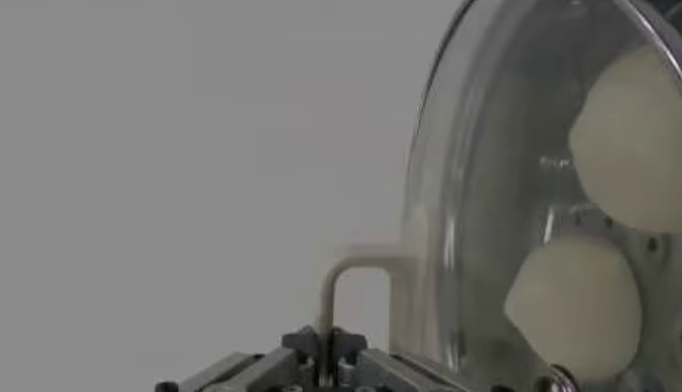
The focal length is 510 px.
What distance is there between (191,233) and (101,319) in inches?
5.22

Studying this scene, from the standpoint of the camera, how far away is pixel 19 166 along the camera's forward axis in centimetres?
49.4

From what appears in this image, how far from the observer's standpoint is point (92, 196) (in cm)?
50.2

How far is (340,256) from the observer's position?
0.525 metres

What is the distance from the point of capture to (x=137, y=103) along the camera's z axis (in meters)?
0.501

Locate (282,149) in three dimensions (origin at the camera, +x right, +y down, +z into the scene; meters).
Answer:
(-0.059, -0.046, 0.514)

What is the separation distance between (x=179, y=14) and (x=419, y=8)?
240 millimetres

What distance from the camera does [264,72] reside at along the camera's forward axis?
508 mm

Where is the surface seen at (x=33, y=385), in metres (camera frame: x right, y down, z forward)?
(-0.326, 0.200, 0.501)

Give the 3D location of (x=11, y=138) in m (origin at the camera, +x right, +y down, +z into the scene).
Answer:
(-0.336, -0.059, 0.492)

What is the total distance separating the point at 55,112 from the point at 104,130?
54 millimetres

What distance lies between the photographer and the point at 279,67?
1.673ft

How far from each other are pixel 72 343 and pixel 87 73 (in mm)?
279

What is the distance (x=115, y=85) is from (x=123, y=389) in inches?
12.40

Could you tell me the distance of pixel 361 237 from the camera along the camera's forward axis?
0.528m

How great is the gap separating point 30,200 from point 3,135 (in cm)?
7.1

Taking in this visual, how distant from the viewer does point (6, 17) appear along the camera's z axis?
48.4cm

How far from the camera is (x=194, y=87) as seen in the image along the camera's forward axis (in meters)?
0.504
